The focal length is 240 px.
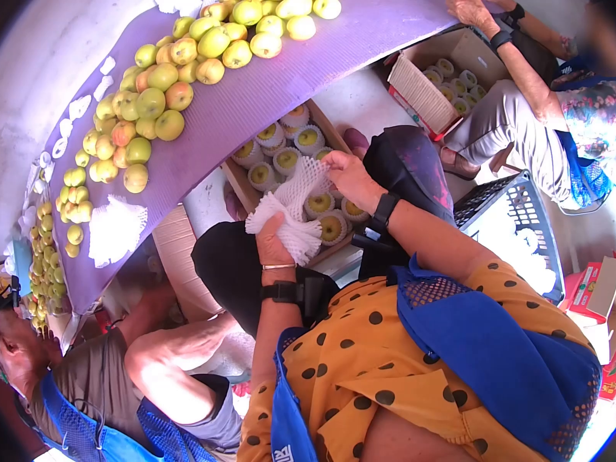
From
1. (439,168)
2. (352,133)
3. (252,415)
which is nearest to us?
(252,415)

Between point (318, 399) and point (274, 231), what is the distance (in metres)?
0.274

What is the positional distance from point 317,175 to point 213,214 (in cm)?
59.6

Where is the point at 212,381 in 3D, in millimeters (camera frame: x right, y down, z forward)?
(-260, 408, 508)

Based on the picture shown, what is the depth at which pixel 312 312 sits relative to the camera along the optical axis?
38.8 centimetres

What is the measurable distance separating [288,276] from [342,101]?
2.292ft

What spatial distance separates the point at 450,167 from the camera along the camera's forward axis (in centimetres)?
70.7

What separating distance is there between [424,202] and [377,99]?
63.7 cm

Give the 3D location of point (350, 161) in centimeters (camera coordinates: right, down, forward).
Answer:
(7.0, -11.4, 37.2)

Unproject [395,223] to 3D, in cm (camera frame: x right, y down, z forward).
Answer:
(13.2, -1.2, 34.2)

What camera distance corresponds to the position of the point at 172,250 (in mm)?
636

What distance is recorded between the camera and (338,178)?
370 mm

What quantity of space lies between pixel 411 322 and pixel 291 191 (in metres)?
0.297

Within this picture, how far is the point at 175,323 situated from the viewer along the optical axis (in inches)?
30.54

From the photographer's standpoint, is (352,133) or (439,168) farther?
(352,133)

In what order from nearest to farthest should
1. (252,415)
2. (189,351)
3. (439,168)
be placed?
(252,415) → (439,168) → (189,351)

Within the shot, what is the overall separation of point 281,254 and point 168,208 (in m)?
0.252

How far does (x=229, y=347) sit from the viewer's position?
867 mm

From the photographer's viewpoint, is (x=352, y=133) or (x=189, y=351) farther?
(x=352, y=133)

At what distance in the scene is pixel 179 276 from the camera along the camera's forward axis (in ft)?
2.050

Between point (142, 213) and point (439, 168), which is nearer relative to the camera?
point (439, 168)

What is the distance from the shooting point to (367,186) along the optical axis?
353 mm

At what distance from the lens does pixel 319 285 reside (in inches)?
15.90
